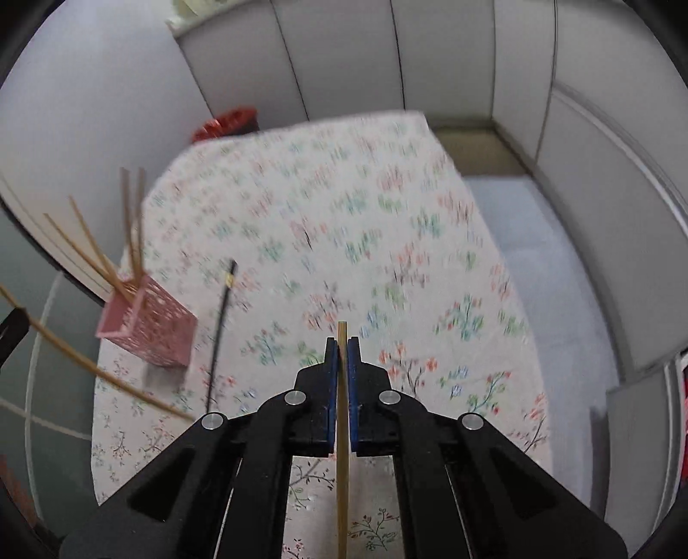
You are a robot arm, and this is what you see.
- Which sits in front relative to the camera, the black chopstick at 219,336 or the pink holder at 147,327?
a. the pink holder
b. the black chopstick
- a.
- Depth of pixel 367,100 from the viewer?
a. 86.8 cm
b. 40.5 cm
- a.
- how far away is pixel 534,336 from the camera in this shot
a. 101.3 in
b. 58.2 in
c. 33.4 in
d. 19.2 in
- d.
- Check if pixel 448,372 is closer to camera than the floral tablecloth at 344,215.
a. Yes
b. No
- a.
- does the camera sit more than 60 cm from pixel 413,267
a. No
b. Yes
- a.
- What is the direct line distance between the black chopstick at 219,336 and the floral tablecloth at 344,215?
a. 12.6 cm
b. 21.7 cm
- b.
